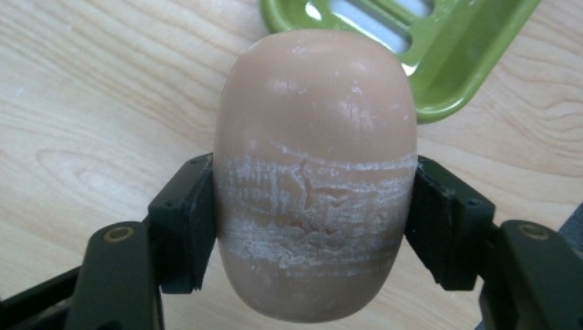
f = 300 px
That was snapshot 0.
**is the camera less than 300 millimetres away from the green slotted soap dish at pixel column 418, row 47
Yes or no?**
yes

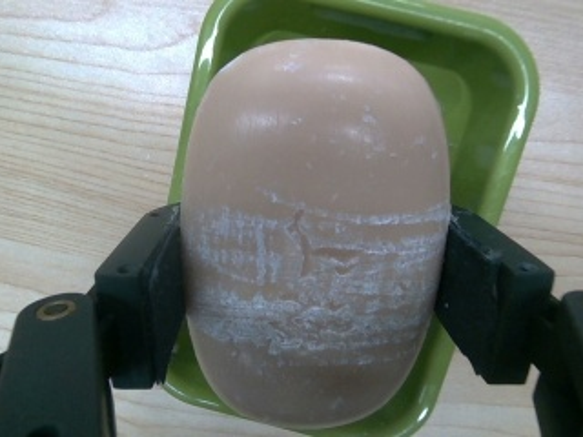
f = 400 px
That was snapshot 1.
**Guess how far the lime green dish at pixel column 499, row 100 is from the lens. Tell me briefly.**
Roughly 111 millimetres.

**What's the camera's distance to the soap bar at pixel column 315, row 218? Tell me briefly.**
About 70 millimetres.

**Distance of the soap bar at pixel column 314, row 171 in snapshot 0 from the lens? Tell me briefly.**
Somewhere near 68 millimetres.

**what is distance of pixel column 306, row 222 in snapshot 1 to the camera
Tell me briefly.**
Maybe 71 millimetres.

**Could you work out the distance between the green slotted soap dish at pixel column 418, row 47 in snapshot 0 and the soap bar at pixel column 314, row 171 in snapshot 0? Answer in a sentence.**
That's roughly 107 millimetres.

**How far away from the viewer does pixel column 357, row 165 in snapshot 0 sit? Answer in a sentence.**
I'd estimate 68 millimetres.

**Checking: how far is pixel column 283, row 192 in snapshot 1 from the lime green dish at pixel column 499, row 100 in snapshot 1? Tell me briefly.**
About 78 millimetres apart.

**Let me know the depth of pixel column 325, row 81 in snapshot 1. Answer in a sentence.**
The depth is 67 millimetres.

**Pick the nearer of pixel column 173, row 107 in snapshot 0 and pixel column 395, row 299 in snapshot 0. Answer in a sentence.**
Pixel column 173, row 107 in snapshot 0 is in front.

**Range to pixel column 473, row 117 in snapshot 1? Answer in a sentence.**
Its depth is about 125 millimetres.

